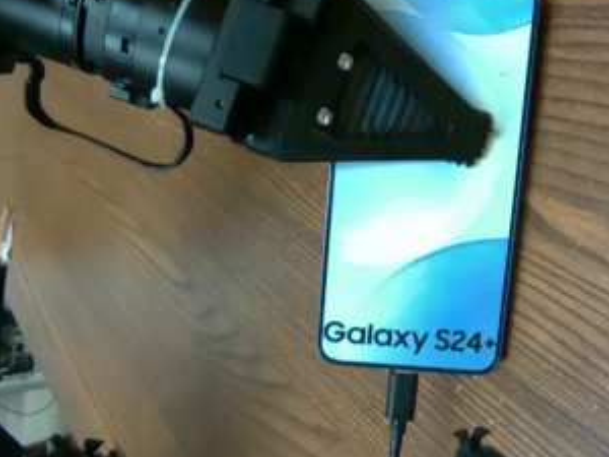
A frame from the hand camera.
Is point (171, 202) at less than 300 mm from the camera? nope
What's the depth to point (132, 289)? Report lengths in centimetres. 56.1 cm
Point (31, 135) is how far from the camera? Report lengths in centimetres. 79.9 cm
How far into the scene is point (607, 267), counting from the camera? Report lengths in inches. 9.6 in
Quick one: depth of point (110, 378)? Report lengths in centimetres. 59.2 cm
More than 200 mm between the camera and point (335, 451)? yep
